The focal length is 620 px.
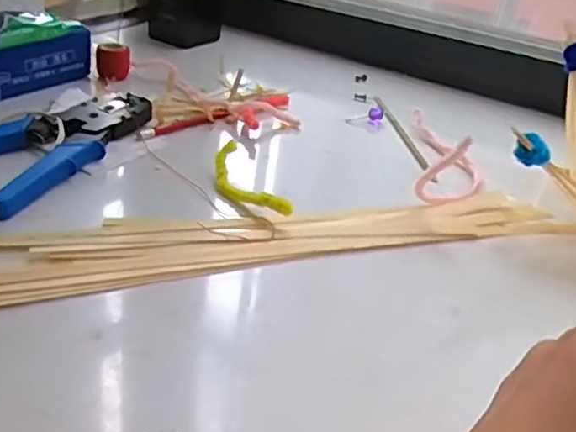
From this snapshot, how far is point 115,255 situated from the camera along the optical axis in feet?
1.208

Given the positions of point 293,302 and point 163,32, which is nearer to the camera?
point 163,32

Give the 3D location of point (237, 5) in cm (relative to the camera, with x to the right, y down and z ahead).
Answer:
(-6.4, -26.4, 76.7)

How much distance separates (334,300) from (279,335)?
139mm

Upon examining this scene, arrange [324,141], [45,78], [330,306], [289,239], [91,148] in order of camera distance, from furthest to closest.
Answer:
[330,306] > [324,141] > [45,78] > [91,148] > [289,239]

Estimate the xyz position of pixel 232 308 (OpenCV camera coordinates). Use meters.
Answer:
(-0.121, 0.198, 1.339)

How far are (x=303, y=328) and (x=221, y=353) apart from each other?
0.727 ft

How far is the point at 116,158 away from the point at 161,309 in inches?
35.19

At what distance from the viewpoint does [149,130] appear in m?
0.510

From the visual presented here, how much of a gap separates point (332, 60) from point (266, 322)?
2.017 ft

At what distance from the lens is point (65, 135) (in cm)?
47.0

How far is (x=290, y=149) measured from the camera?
2.489ft

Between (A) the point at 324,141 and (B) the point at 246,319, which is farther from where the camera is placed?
(B) the point at 246,319

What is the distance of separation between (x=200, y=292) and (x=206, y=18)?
70.6 centimetres

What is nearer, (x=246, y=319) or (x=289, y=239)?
(x=289, y=239)

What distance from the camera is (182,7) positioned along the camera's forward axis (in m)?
0.748

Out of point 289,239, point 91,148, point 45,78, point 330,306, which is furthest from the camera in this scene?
point 330,306

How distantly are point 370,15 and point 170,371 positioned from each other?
90.8 centimetres

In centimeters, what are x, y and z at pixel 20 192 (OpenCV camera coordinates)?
(-18.1, -1.6, 40.0)

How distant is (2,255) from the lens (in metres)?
0.345

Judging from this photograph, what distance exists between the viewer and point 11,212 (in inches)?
15.45

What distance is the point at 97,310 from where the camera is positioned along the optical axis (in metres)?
1.251

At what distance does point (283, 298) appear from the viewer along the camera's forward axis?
4.078 feet
